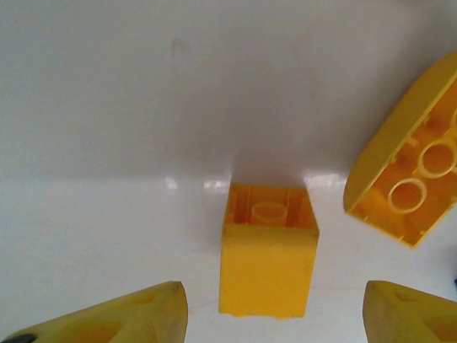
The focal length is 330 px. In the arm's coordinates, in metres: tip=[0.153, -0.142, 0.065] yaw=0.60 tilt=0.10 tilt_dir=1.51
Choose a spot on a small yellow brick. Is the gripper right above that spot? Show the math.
Small yellow brick: at (269, 260)
Spot straight below the gripper: (271, 259)
Error right in the image ≈ -0.001 m
Error up in the image ≈ 0.000 m
Image right, in the arm's axes = (cos(yaw), sin(yaw)) = (cos(0.60), sin(0.60)) = (0.825, 0.565)
Image up, in the arm's axes = (-sin(yaw), cos(yaw)) = (-0.565, 0.825)
Move = error right * image right + error up * image up = -0.001 * (0.825, 0.565) + 0.000 * (-0.565, 0.825) = (-0.001, -0.001) m
Target = tip + move = (0.153, -0.142) + (-0.001, -0.001) = (0.152, -0.143) m
Length of the move = sqrt((-0.001)^2 + (-0.001)^2) = 0.001 m
Lined up (within 0.02 m)? 0.001 < 0.02, so yes
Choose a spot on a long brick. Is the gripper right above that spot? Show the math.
Long brick: at (438, 176)
Spot straight below the gripper: (271, 259)
Error right in the image ≈ 0.056 m
Error up in the image ≈ 0.026 m
Image right, in the arm's axes = (cos(yaw), sin(yaw)) = (cos(0.60), sin(0.60)) = (0.825, 0.565)
Image up, in the arm's axes = (-sin(yaw), cos(yaw)) = (-0.565, 0.825)
Move = error right * image right + error up * image up = 0.056 * (0.825, 0.565) + 0.026 * (-0.565, 0.825) = (0.032, 0.053) m
Target = tip + move = (0.153, -0.142) + (0.032, 0.053) = (0.185, -0.089) m
Length of the move = sqrt(0.032^2 + 0.053^2) = 0.062 m
Lined up (within 0.02 m)? 0.062 >= 0.02, so no
